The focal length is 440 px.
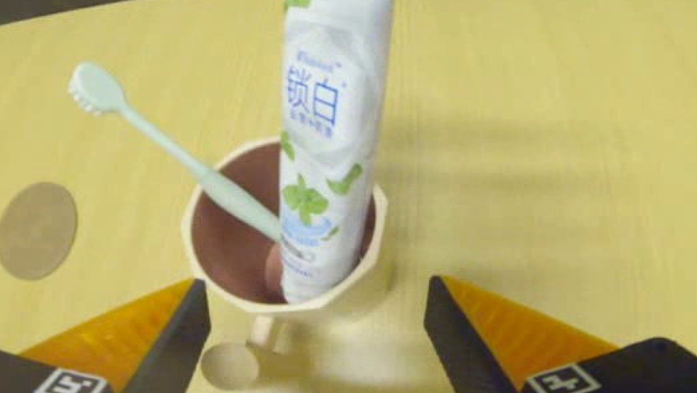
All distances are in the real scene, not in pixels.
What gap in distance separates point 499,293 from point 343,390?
0.334 feet

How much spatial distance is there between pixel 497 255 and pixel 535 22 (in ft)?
0.701

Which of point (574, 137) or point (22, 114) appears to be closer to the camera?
point (574, 137)

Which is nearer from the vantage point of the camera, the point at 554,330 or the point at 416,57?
the point at 554,330

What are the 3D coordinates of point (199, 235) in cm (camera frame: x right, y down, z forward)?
(-5.6, 1.9, 15.8)

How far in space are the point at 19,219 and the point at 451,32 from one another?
0.390 metres

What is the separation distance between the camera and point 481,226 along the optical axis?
9.50 inches

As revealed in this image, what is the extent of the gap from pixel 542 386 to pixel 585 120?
0.235 meters

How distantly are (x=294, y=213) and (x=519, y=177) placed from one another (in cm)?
16.9

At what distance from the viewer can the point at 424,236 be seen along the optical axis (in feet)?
0.800

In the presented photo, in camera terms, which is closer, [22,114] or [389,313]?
[389,313]

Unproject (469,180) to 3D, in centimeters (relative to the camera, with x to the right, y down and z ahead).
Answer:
(7.3, -0.9, 25.3)

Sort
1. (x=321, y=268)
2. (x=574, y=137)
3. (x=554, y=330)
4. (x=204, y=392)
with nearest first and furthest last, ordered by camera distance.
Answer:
1. (x=554, y=330)
2. (x=321, y=268)
3. (x=204, y=392)
4. (x=574, y=137)

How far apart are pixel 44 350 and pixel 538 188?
0.254 meters

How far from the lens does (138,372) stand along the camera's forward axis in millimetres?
90

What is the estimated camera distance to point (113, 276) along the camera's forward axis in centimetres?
25.2

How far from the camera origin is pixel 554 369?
87mm

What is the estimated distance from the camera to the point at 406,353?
0.218m

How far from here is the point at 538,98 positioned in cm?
26.8

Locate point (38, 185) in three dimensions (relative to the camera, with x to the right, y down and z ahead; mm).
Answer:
(-252, 6, 288)

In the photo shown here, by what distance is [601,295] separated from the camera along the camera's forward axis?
0.694 ft

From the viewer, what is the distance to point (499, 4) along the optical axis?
0.309 m

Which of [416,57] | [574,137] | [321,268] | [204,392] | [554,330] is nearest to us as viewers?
[554,330]
